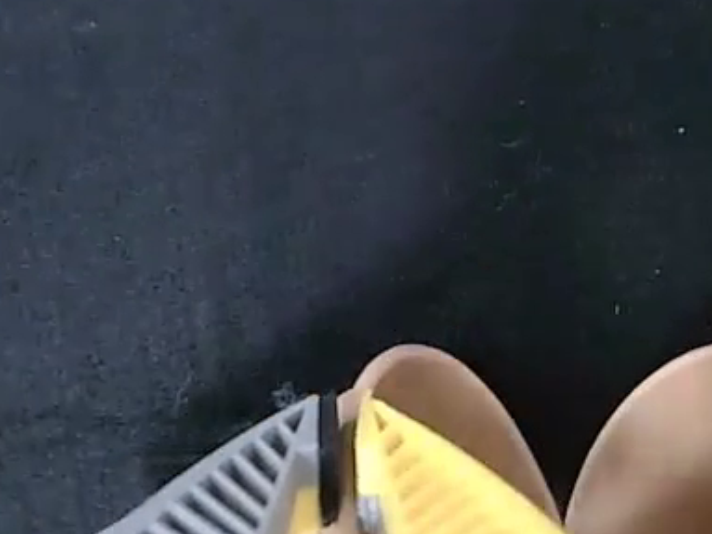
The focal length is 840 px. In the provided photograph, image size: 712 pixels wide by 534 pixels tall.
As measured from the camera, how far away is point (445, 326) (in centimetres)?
17.6

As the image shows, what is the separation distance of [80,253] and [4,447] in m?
0.051

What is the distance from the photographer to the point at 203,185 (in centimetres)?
16.6

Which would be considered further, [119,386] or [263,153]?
[119,386]

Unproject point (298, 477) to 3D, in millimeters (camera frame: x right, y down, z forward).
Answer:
(-8, 28, 111)

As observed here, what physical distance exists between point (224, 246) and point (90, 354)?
4.0cm

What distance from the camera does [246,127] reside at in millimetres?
162

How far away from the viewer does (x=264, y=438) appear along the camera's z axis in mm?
118

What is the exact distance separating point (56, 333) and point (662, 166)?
12.9 cm

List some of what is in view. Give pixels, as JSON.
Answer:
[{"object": "cup", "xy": [441, 395]}]

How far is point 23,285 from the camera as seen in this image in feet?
0.584

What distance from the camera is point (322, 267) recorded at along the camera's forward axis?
17.2 cm

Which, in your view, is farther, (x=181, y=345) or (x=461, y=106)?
(x=181, y=345)

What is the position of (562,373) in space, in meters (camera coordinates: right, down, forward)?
(0.044, 0.022, 0.178)

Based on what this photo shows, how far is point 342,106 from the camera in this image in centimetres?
15.9

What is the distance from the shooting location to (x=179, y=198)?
0.168 m

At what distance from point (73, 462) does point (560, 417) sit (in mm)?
109
